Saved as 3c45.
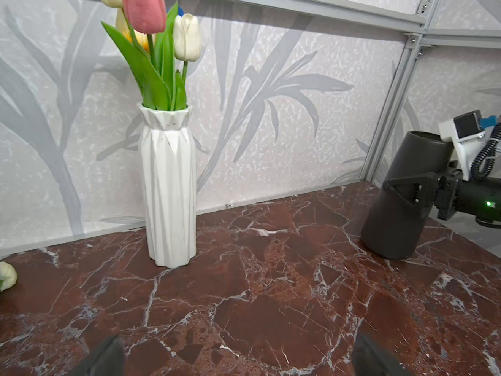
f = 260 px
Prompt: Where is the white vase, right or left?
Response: left

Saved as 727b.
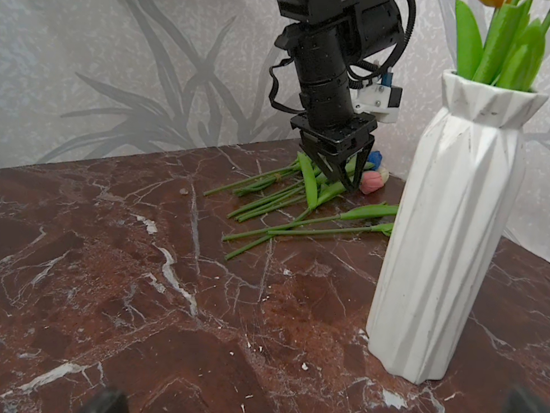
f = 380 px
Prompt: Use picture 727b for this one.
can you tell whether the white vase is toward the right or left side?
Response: right

